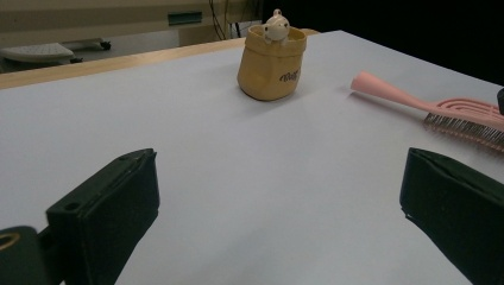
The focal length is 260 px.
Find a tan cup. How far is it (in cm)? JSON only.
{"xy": [270, 58], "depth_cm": 30.2}
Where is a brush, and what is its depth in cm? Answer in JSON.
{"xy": [439, 109], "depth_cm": 31.7}
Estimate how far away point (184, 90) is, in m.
0.336
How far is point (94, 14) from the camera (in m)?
1.185
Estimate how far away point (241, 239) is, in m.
0.181
